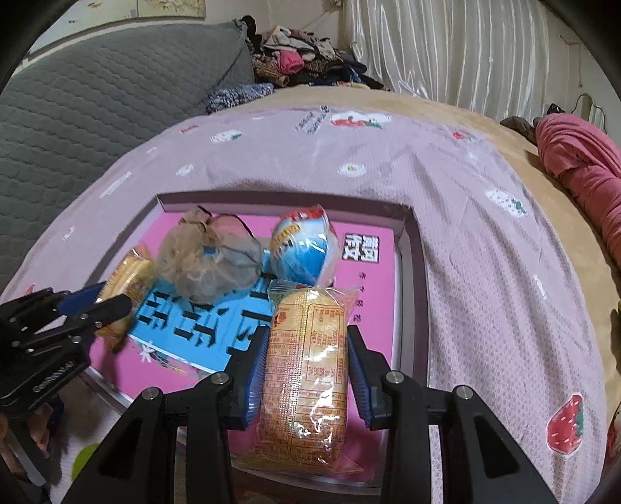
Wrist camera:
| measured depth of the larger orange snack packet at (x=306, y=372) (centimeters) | 9.6 |
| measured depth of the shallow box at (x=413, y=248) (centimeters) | 18.4 |
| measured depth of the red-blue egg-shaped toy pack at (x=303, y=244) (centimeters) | 14.9 |
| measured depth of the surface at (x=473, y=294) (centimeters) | 16.6 |
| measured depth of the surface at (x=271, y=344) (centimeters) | 10.8 |
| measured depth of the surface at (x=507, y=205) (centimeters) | 24.2 |
